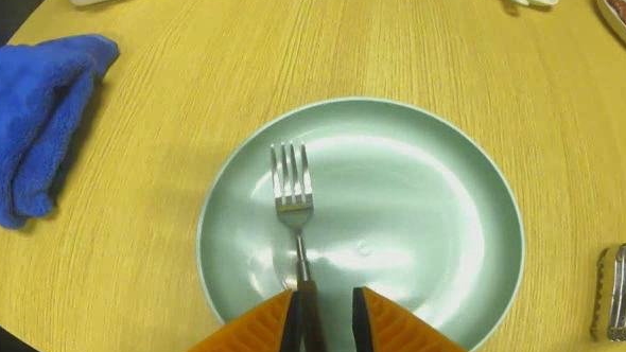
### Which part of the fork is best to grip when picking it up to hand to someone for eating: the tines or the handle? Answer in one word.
Handle

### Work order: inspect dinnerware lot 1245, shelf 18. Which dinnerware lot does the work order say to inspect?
The work order says to inspect lot 1245.

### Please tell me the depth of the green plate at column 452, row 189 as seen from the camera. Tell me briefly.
Its depth is about 8.6 inches.

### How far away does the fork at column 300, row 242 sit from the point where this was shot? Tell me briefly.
I'd estimate 8.2 inches.

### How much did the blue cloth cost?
I can't tell what the blue cloth cost from a photo.

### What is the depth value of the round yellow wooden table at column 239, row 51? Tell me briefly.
The depth is 10.9 inches.

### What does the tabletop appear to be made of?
It appears to be made of wood, or something with a wood-grain finish.

